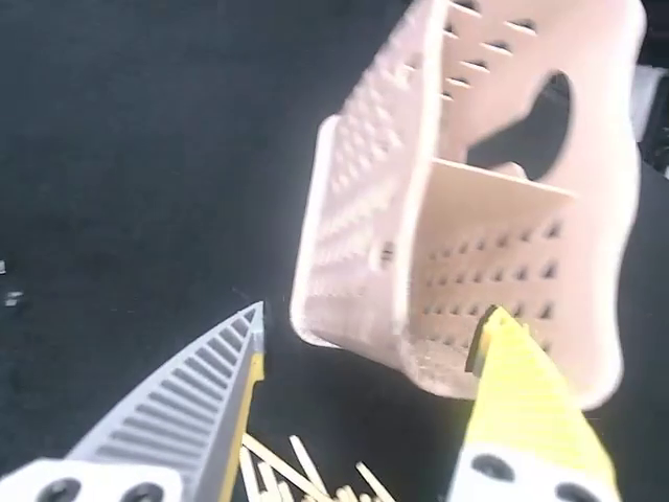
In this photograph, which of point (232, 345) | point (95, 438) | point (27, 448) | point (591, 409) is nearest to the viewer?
point (95, 438)

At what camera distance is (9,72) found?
25.0 cm

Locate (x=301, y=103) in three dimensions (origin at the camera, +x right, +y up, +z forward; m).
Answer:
(-0.019, 0.088, 0.282)

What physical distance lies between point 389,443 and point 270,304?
0.355 ft

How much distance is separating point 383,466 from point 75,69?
0.282 meters

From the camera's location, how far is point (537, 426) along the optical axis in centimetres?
8.7

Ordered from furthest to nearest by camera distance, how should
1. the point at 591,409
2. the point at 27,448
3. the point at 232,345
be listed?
1. the point at 591,409
2. the point at 27,448
3. the point at 232,345

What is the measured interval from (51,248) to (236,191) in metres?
0.100

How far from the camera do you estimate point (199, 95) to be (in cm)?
27.0

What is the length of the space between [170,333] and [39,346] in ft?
0.211

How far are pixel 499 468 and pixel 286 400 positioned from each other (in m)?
0.202

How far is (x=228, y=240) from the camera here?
10.50 inches

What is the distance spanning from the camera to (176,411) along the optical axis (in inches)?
3.50

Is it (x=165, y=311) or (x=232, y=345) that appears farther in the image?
(x=165, y=311)

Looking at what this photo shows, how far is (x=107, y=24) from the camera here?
26.3 centimetres

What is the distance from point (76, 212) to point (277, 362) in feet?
0.441

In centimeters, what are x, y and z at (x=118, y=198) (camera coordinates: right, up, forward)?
(-11.6, 2.9, 25.6)

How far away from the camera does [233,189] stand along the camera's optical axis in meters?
0.270

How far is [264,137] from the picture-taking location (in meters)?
0.276

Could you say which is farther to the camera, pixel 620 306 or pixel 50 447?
pixel 620 306

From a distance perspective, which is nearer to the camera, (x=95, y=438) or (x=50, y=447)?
(x=95, y=438)

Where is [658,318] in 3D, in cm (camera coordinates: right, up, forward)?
(22.9, -4.7, 33.3)

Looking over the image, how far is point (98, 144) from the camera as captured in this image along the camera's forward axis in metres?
0.256
